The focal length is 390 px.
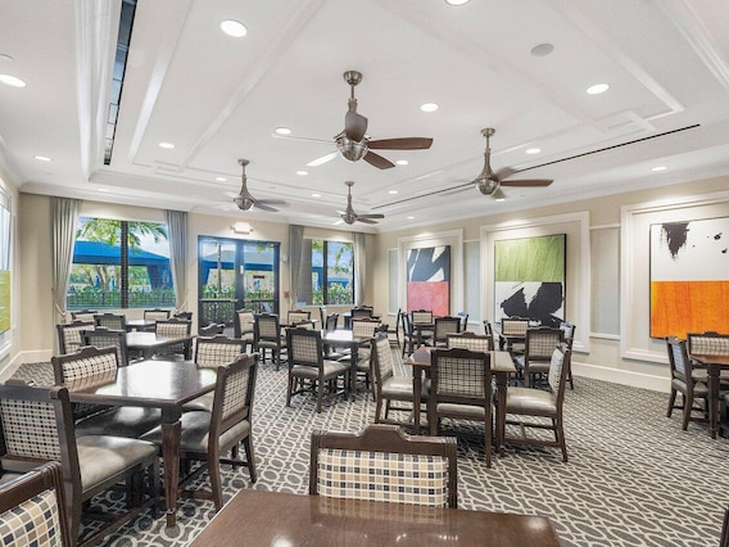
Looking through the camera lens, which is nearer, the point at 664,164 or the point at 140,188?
the point at 664,164

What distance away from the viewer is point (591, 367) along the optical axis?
637 cm

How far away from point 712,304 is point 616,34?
4.30m

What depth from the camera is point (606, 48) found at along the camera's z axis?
2.75 m

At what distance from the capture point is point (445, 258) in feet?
30.2

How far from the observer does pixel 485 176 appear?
4335mm

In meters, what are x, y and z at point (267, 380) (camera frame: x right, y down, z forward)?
(-1.44, 1.60, 5.97)

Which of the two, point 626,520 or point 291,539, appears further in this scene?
point 626,520

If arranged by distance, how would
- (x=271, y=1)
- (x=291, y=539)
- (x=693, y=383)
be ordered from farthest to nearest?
(x=693, y=383), (x=271, y=1), (x=291, y=539)

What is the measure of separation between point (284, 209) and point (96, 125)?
471 cm

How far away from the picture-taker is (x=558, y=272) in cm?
686

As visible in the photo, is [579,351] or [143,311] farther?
[143,311]

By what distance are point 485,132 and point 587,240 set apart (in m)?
3.25

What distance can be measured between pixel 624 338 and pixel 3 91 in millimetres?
7868

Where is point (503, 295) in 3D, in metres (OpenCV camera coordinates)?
(2.80, 0.45, 7.78)

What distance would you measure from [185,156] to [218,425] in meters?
4.43

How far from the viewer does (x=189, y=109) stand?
161 inches

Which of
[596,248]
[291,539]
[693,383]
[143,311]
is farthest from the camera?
[143,311]

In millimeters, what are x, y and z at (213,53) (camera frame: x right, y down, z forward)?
(-1133, -1663, 3031)

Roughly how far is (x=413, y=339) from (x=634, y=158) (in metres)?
4.60

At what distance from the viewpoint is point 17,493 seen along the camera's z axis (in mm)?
1065

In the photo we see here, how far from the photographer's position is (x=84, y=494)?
199 cm

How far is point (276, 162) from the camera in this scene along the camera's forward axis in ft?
19.4
